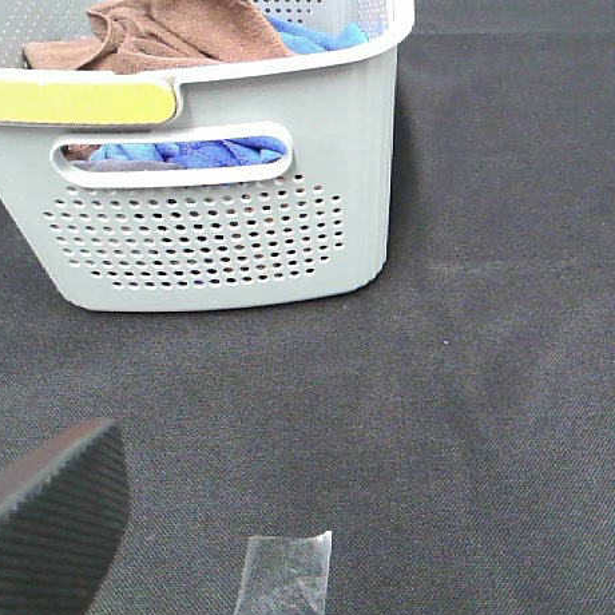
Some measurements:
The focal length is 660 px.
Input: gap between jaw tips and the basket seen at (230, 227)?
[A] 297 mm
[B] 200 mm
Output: [A] 297 mm
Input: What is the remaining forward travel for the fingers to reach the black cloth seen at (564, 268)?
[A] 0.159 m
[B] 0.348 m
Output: [B] 0.348 m
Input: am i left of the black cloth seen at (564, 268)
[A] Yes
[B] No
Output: [A] Yes
